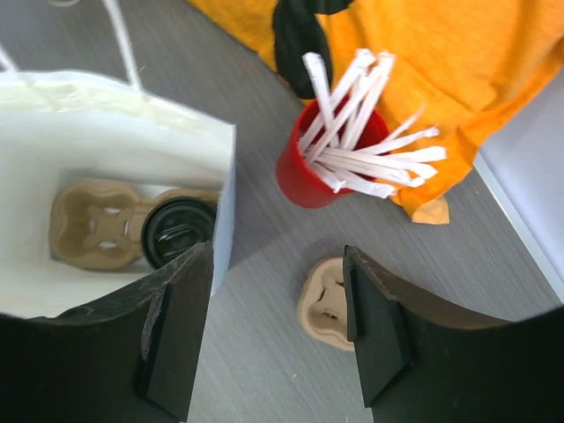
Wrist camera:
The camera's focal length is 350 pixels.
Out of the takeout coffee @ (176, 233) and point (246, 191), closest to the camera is the takeout coffee @ (176, 233).
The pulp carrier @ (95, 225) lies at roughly 450 millimetres from the camera.
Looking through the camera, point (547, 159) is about 481 millimetres away.
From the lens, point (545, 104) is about 445 millimetres away.
